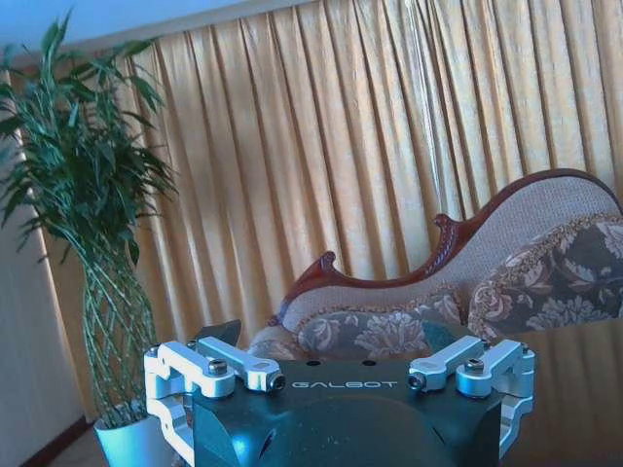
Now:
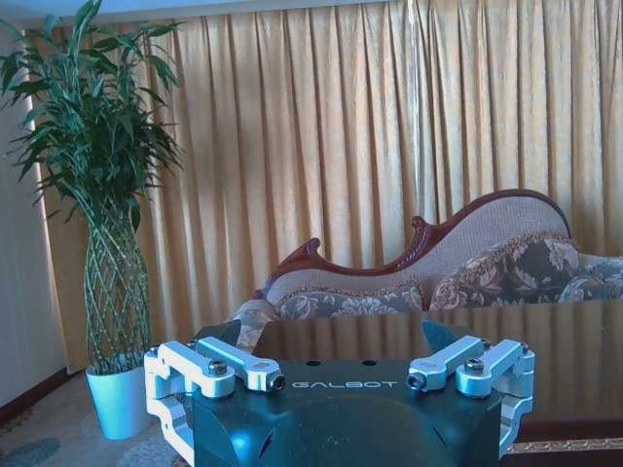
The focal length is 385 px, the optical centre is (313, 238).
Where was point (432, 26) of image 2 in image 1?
[431, 5]
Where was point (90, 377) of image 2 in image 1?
[99, 431]
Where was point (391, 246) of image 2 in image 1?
[416, 251]
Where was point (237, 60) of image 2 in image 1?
[226, 71]
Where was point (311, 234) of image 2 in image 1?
[326, 247]
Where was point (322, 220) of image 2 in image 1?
[336, 230]
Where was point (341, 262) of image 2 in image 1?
[362, 274]
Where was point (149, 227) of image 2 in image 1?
[154, 258]
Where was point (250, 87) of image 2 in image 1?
[243, 97]
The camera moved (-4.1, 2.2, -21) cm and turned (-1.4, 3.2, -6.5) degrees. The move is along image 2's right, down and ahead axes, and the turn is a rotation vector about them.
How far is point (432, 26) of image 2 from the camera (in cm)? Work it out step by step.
Same point in image 1: (431, 5)
Lens distortion: small
Corrected for the turn = (431, 5) rotated by (1.4, -3.2, 6.5) degrees = (435, 10)
Disparity in y = 10 - 26 = -16 px
Pixels from centre = 10 - 238 = -228 px
Depth = (focal length × move down - pixels from centre × move ahead) / disparity = (385 × 2.2 - (-228) × (-21)) / (-16) = (847 - 4788) / (-16) = -3941 / (-16) = 246.3 cm
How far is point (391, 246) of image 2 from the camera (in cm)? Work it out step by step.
Same point in image 1: (416, 251)
Lens distortion: small
Corrected for the turn = (416, 251) rotated by (1.4, -3.2, 6.5) degrees = (392, 252)
Disparity in y = 252 - 246 = 6 px, too small to triangulate
Depth ≈ 258.2 cm
